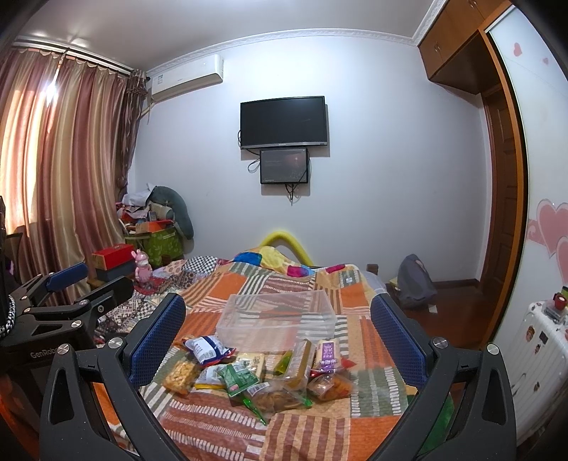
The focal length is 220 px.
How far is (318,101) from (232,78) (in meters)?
0.89

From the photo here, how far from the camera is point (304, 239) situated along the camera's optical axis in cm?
187.8

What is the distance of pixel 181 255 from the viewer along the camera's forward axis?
209.1 centimetres

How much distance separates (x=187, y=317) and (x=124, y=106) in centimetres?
242.1

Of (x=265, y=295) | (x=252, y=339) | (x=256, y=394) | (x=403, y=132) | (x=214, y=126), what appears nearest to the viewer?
(x=256, y=394)

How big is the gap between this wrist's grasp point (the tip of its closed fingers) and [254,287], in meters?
0.78

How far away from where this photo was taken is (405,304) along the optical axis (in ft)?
4.78

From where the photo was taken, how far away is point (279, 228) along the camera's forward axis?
1.90 metres

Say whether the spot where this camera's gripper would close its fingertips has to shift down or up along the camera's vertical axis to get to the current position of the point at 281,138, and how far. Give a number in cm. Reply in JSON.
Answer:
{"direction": "up", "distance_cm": 82.8}

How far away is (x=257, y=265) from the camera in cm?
109.4

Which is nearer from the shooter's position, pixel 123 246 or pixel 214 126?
pixel 123 246

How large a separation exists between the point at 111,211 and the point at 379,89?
2.69m

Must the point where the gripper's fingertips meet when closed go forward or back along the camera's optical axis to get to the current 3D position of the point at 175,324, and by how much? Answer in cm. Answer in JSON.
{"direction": "back", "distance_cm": 2.9}

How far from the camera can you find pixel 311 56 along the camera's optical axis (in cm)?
149.8

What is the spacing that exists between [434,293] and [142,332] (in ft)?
6.17

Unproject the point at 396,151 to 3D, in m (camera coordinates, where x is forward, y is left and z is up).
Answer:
(1.558, -1.002, 0.704)

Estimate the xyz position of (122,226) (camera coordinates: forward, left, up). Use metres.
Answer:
(1.704, 1.465, 0.083)

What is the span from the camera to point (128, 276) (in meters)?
1.13

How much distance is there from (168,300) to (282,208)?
1779 millimetres

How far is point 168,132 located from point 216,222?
3.679 feet

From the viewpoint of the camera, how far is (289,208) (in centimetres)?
184.7

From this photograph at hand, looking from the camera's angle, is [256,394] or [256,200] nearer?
[256,394]

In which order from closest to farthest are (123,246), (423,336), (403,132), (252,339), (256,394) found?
(423,336) < (256,394) < (252,339) < (123,246) < (403,132)

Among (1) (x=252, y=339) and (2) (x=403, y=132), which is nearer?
(1) (x=252, y=339)

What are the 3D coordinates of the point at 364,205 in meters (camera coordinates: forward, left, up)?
(1.716, -0.718, 0.253)

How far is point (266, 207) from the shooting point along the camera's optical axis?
6.177 feet

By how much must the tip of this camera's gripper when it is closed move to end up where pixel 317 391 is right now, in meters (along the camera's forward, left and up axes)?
(0.149, -0.062, -0.210)
